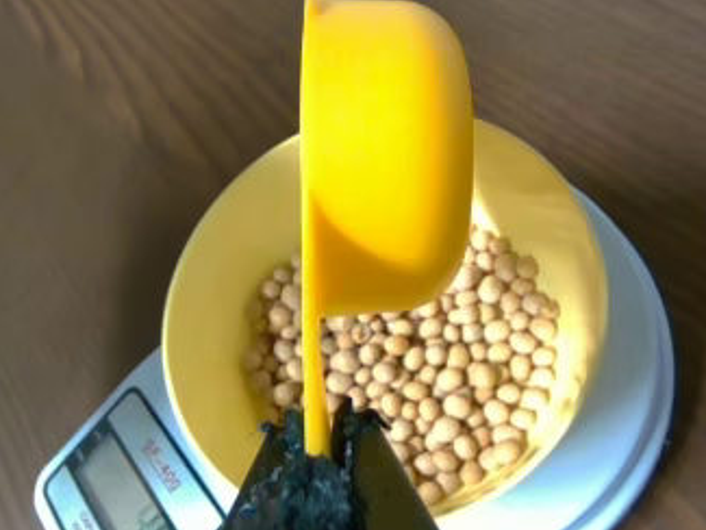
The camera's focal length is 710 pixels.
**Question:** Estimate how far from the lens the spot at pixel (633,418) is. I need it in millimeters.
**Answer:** 199 millimeters.

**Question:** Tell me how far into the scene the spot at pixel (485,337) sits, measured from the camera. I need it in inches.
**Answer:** 8 inches.

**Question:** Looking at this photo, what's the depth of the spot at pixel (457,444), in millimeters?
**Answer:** 197 millimeters.

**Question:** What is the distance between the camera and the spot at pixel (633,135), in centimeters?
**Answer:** 28 centimeters.

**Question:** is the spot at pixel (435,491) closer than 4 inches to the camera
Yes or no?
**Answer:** No.

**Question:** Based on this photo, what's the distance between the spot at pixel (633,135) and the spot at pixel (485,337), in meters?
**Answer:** 0.12 meters.

